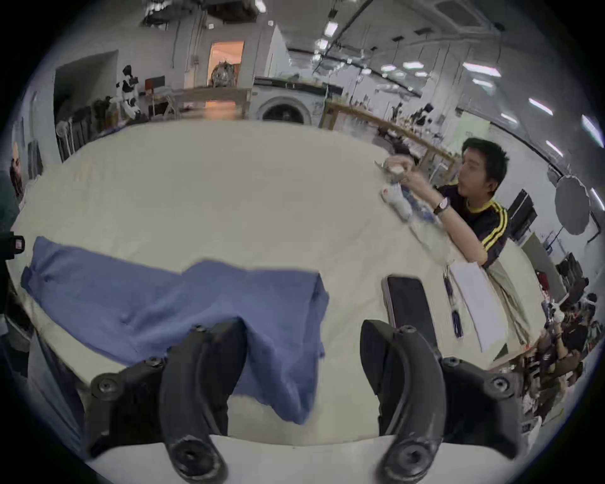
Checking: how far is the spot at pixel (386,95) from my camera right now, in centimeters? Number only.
462.4
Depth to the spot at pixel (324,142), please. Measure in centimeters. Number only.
70.5
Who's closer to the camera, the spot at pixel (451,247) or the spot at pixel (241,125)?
spot at pixel (451,247)
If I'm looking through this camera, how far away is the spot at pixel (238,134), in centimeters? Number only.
60.5
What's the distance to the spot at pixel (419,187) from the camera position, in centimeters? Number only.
46.1
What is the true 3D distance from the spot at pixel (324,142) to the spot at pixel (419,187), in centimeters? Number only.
44.6
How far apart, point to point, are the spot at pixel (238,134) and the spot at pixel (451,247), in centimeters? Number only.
82.5
